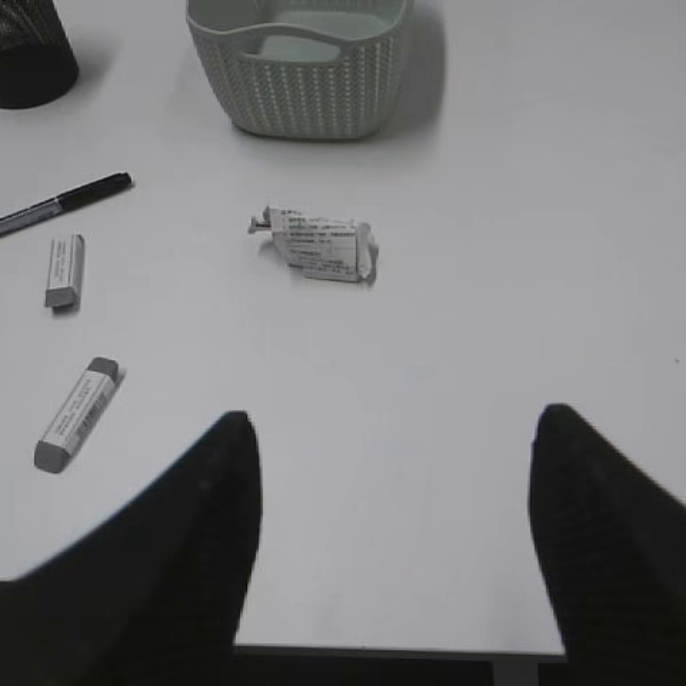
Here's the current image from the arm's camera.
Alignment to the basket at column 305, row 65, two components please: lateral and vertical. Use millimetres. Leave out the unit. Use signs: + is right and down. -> [-54, -32]
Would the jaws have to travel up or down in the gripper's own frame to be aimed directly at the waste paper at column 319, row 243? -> down
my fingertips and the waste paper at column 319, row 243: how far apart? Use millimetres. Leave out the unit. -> 315
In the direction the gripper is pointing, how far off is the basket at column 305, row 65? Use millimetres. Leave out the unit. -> 392
